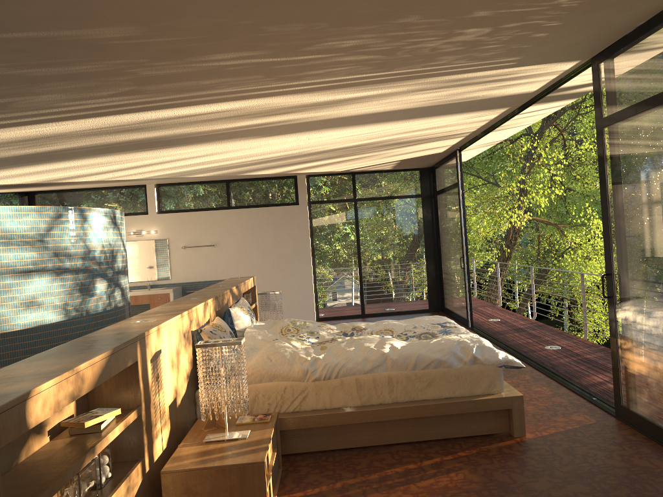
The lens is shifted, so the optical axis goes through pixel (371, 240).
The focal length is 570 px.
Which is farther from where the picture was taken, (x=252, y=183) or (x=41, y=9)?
(x=252, y=183)

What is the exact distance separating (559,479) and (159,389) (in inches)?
84.6

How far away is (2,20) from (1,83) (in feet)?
1.75

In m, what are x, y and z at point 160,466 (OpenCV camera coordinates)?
(-1.06, 1.14, 2.87)

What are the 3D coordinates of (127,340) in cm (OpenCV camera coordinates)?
(-109, 45, 256)

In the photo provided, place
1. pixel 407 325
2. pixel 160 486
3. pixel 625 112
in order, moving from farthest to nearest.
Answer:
pixel 407 325 → pixel 625 112 → pixel 160 486

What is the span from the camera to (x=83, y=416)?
239 cm

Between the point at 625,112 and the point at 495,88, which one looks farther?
the point at 495,88

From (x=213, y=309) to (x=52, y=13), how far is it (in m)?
3.07

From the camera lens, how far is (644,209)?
3421 millimetres

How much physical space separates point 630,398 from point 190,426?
281 centimetres

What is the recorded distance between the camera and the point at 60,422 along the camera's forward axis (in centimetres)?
235

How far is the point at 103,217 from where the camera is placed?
4.49 meters

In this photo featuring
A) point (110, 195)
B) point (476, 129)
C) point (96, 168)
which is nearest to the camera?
point (96, 168)

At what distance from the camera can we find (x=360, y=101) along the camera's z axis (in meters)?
3.64

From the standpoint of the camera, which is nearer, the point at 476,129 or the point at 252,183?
the point at 476,129

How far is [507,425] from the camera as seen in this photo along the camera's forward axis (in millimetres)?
3780

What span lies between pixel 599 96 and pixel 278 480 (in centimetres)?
318

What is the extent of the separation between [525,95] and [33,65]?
382cm

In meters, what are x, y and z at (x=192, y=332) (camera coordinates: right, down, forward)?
(-1.16, 0.60, 3.72)

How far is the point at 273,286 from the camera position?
9.52m

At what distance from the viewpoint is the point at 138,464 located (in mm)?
2549

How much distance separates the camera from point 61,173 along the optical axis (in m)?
3.73
